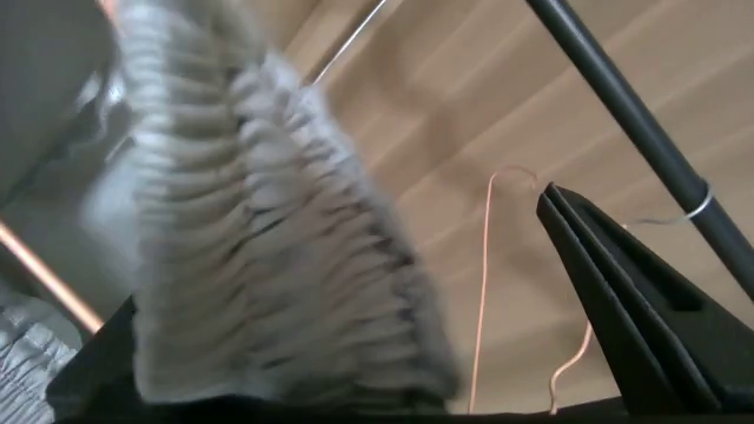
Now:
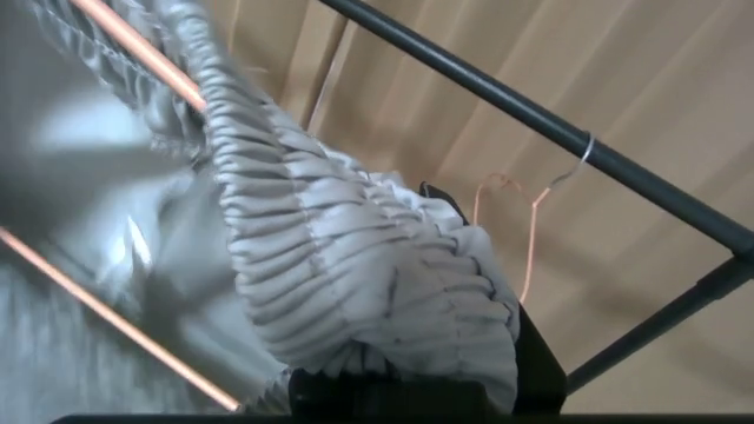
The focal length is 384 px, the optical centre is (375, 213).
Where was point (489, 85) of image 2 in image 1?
[610, 82]
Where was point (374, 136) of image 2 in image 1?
[408, 90]
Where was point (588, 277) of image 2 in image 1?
[570, 309]
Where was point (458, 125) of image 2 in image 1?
[508, 112]
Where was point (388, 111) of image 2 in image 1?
[435, 68]
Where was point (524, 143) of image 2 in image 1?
[570, 156]
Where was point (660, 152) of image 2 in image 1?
hidden
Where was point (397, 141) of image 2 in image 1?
[432, 106]
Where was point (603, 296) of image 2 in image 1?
[577, 331]
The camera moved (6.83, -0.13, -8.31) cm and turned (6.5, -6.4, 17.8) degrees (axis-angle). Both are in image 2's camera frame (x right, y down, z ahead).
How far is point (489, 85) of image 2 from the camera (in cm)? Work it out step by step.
In image 1: (610, 82)
Lens distortion: small
Without the rotation = (610, 82) rotated by (-6.5, 6.4, -17.8) degrees = (613, 48)
Shift in x = 613 - 489 = 124 px
Pixels from centre = 613 - 375 = 238 px
Depth = (focal length * move right - pixels from centre * move ahead) / shift = (384 * 6.83 - 238 * (-8.31)) / 124 = (2622.72 - (-1977.78)) / 124 = 4600.5 / 124 = 37.1 cm
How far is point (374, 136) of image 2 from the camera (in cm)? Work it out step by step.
In image 1: (408, 90)
Lens distortion: small
Without the rotation = (408, 90) rotated by (-6.5, 6.4, -17.8) degrees = (417, 124)
Shift in x = 417 - 374 = 43 px
Pixels from centre = 417 - 375 = 42 px
Depth = (focal length * move right - pixels from centre * move ahead) / shift = (384 * 6.83 - 42 * (-8.31)) / 43 = (2622.72 - (-349.02)) / 43 = 2971.74 / 43 = 69.1 cm
